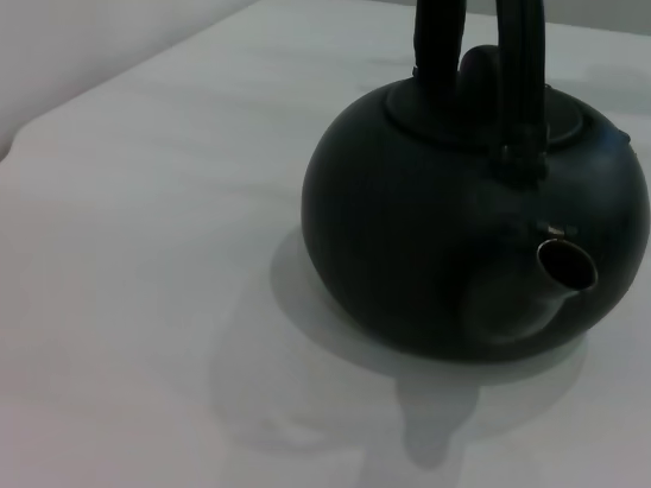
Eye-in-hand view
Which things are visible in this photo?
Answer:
A dark kettle with a spout and an upright handle is visible on a white surface, with pale surfaces behind it.
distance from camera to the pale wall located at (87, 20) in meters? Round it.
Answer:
0.50 meters
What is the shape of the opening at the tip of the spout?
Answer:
Round.
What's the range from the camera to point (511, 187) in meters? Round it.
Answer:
0.23 meters
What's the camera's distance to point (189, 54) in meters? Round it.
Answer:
0.58 meters
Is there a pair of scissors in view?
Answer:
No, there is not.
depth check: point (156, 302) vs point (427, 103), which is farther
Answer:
Point (156, 302)
